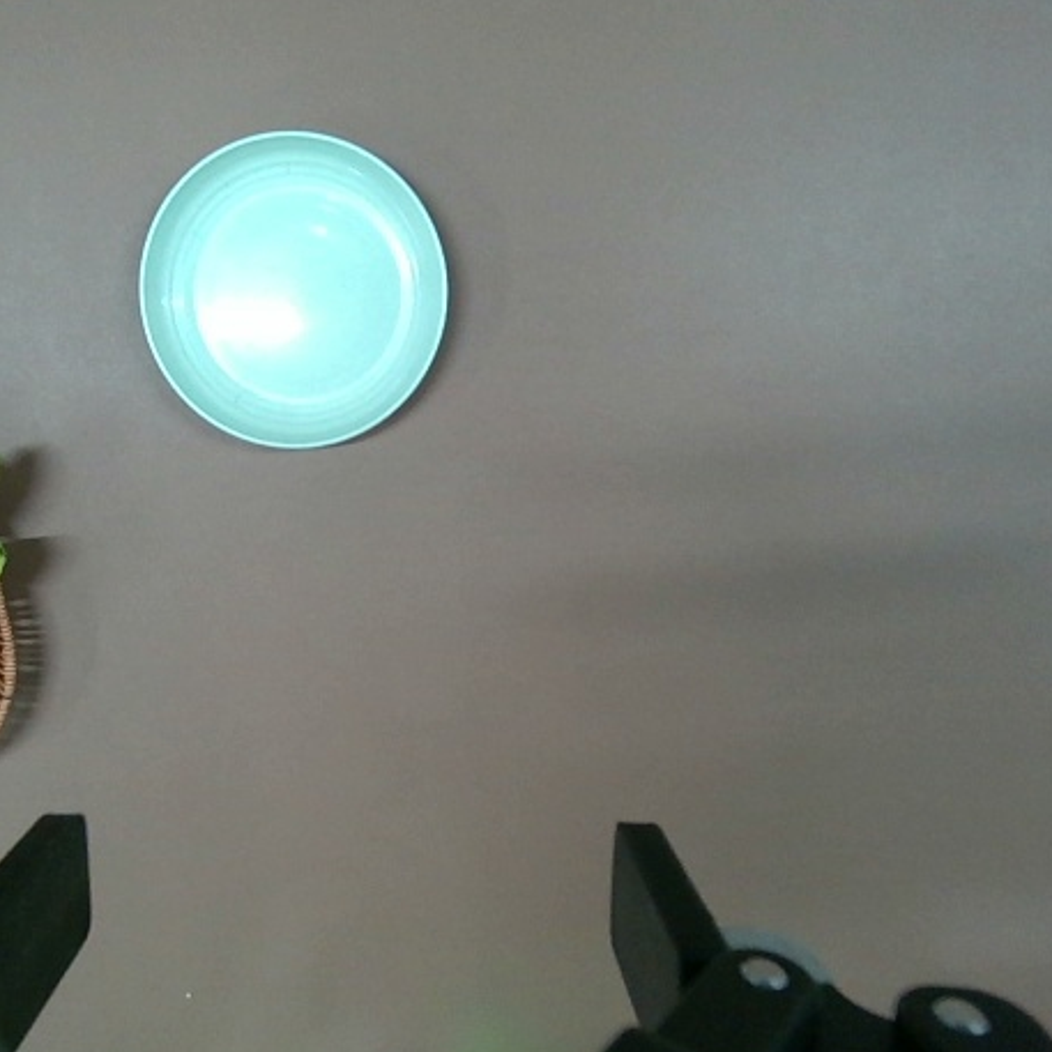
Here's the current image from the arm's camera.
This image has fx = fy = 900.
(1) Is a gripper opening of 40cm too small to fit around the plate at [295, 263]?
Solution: no
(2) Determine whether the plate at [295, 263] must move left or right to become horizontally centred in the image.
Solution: right
